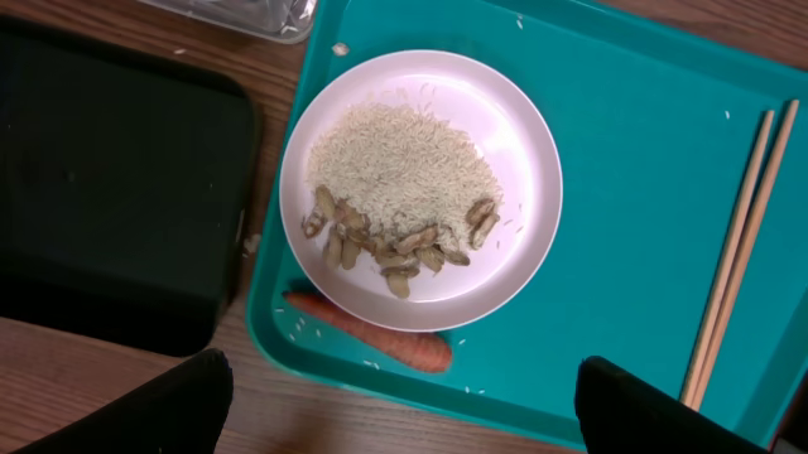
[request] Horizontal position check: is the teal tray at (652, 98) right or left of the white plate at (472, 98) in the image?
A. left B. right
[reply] B. right
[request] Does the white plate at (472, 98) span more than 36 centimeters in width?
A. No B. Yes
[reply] A. No
